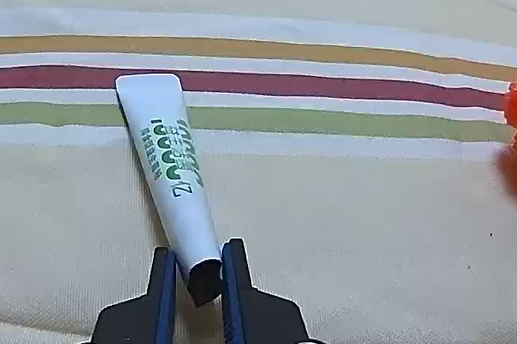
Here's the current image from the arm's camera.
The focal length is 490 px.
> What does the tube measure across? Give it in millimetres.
Approximately 15mm
